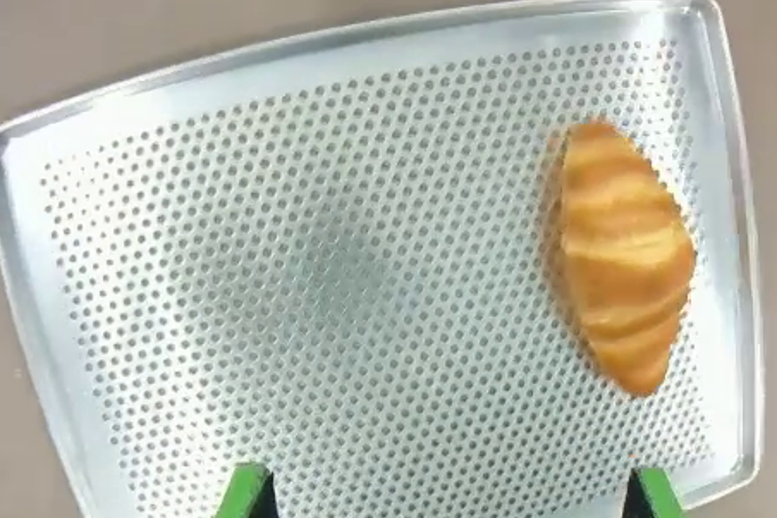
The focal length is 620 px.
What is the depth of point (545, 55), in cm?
30.4
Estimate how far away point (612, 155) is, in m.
0.286
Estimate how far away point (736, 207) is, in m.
0.339
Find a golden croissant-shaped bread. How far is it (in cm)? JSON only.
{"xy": [628, 250], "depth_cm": 28.1}
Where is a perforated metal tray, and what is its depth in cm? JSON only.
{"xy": [275, 250], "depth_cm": 29.6}
